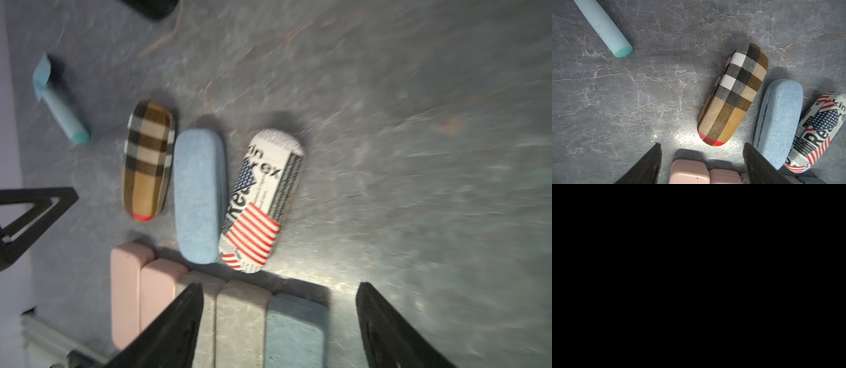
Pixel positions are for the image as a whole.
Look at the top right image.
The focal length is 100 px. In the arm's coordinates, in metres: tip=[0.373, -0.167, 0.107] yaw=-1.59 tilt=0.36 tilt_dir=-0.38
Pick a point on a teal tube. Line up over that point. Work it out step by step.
Teal tube: pixel (604, 28)
Spot straight below the gripper: (693, 113)
Gap right in the image ≈ -0.112 m
Gap up in the image ≈ 0.118 m
Image right, in the arm's axes = (cos(yaw), sin(yaw)) = (cos(-1.59), sin(-1.59)) = (-0.019, -1.000)
Image up, in the arm's axes = (-sin(yaw), cos(yaw)) = (1.000, -0.019)
Move = gap right × image right + gap up × image up = -0.112 × (-0.019, -1.000) + 0.118 × (1.000, -0.019) = (0.120, 0.110) m
New position = tip + move = (0.373, -0.167) + (0.120, 0.110) = (0.493, -0.057) m
Length of the move = √(0.120² + 0.110²) = 0.163 m
Lined up already (within 0.02 m)? 0.163 ≥ 0.02, so no
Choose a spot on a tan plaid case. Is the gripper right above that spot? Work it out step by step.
Tan plaid case: pixel (733, 95)
Spot straight below the gripper: (693, 113)
Gap right in the image ≈ 0.054 m
Gap up in the image ≈ 0.037 m
Image right, in the arm's axes = (cos(yaw), sin(yaw)) = (cos(-1.59), sin(-1.59)) = (-0.019, -1.000)
Image up, in the arm's axes = (-sin(yaw), cos(yaw)) = (1.000, -0.019)
Move = gap right × image right + gap up × image up = 0.054 × (-0.019, -1.000) + 0.037 × (1.000, -0.019) = (0.036, -0.055) m
New position = tip + move = (0.373, -0.167) + (0.036, -0.055) = (0.409, -0.222) m
Length of the move = √(0.036² + (-0.055)²) = 0.066 m
Lined up (within 0.02 m)? 0.066 ≥ 0.02, so no
